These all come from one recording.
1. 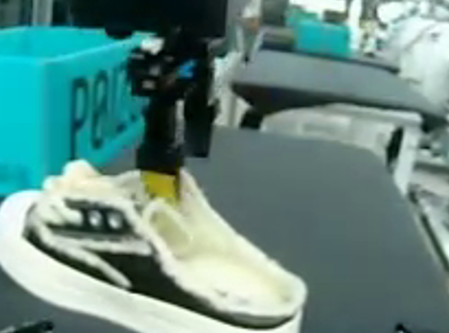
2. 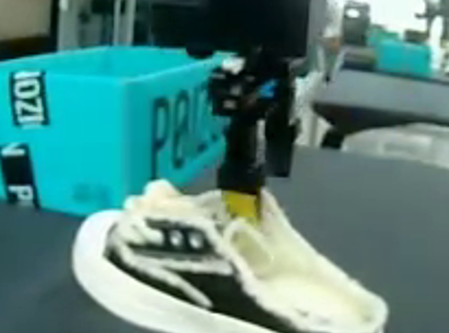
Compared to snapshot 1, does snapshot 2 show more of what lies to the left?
yes
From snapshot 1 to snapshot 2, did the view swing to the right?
no
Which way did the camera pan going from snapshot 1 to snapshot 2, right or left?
left
